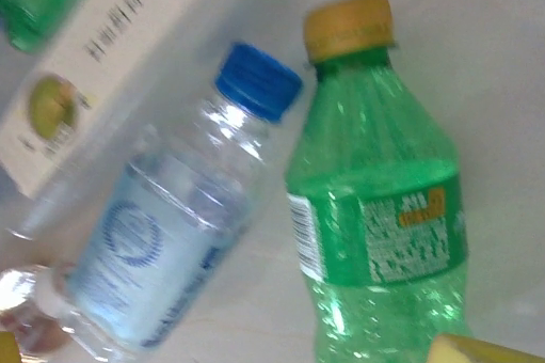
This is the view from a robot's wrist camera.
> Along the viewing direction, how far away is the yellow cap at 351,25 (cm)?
The yellow cap at 351,25 is at a depth of 13.7 cm.
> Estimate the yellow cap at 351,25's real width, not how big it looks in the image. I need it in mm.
The physical width of the yellow cap at 351,25 comes out to 18 mm.
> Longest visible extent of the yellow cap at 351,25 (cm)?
The estimate for the length of the yellow cap at 351,25 is 2.9 cm.
